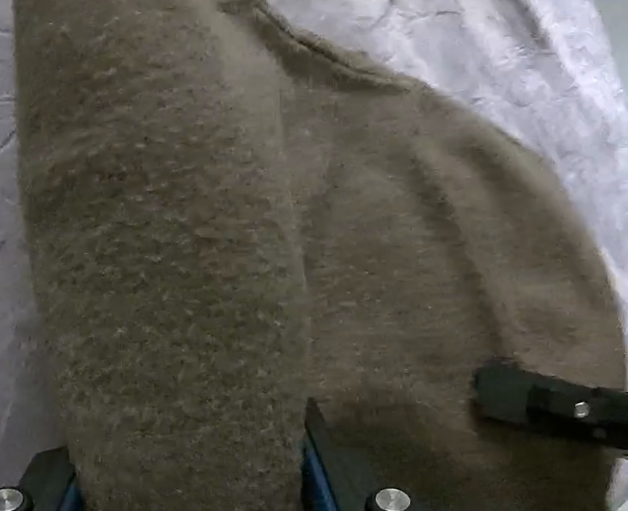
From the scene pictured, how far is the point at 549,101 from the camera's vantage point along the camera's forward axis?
0.37m

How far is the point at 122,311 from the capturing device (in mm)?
83

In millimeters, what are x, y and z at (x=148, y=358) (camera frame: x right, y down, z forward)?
(-31, 19, 82)

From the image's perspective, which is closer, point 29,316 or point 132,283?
point 132,283

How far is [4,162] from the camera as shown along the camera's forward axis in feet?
0.39

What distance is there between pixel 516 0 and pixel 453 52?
152mm

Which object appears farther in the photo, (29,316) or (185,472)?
(29,316)

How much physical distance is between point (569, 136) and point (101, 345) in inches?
17.31

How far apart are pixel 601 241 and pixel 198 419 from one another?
449 millimetres

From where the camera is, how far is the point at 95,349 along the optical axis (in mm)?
81

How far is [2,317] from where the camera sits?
11.2cm

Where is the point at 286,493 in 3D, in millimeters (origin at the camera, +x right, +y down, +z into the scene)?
(-4, 51, 92)

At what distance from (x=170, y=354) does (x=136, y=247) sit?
0.02m

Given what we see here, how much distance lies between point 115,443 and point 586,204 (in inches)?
17.58

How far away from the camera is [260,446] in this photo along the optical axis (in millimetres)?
90

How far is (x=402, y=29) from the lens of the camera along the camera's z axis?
0.26 meters

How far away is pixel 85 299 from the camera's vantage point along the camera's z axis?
3.23 inches

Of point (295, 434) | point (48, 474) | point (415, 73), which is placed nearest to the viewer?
point (48, 474)

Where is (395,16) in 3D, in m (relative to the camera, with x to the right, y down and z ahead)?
(0.056, -0.143, 0.257)

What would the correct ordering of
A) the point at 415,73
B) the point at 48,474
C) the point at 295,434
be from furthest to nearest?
the point at 415,73, the point at 295,434, the point at 48,474

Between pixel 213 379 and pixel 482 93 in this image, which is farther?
pixel 482 93

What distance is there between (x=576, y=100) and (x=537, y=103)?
0.11 m

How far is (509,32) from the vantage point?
0.35 meters
